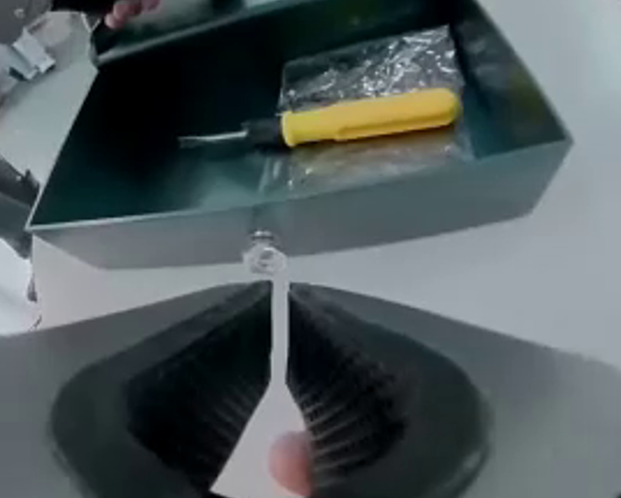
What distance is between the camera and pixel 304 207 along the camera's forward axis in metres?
0.136

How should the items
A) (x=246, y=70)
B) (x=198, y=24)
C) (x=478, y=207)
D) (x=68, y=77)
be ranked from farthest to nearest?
(x=68, y=77), (x=246, y=70), (x=198, y=24), (x=478, y=207)

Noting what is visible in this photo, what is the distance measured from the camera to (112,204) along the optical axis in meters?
0.200

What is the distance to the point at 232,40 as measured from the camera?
18.3 cm

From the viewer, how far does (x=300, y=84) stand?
0.672 feet

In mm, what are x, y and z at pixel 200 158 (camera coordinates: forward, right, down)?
(221, -74, -57)

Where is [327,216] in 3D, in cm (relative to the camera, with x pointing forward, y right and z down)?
(14.5, 0.7, -1.3)

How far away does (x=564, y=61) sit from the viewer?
180mm

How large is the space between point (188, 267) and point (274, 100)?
12.1cm

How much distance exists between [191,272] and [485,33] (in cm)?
20.1

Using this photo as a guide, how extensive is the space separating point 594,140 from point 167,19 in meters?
0.272

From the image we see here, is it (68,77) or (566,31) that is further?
(68,77)

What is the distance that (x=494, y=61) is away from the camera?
13.9 centimetres

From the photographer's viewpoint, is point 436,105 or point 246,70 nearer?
point 436,105

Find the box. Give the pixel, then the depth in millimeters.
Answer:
(316, 216), 143 millimeters

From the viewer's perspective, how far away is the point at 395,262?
0.565ft

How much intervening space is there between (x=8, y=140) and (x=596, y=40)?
8.460ft

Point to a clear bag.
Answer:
(374,72)

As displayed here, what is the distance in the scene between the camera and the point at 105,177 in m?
0.195
